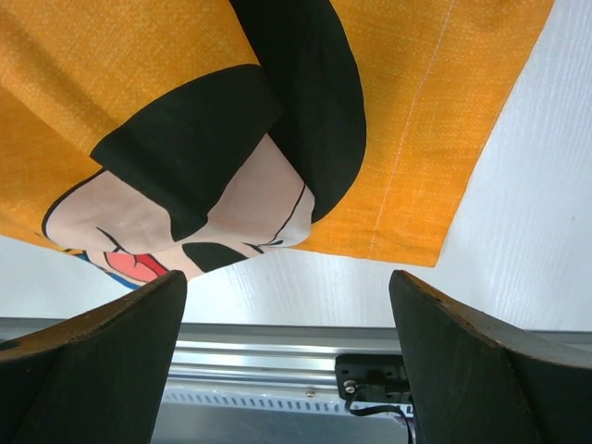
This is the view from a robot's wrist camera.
### From the tips of the fingers, how far is it to the orange cartoon-face fabric cloth at (140, 65)?
9.7 cm.

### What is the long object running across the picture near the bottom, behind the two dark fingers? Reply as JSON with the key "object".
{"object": "silver metal rail"}

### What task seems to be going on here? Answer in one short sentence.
A gripper seems to be handling a piece of cloth on a table, perhaps to fold or flatten it.

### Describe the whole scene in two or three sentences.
An orange cloth printed with part of a cartoon face lies on a white surface, with some folds in it. Two dark gripper fingers reach in from the lower corners. Along the bottom, beyond the edge of the white surface, there is a silver metal rail and a small black part with a cable.

### Which way is the silver metal rail at (269, 356) from the gripper, left or right?
Left.

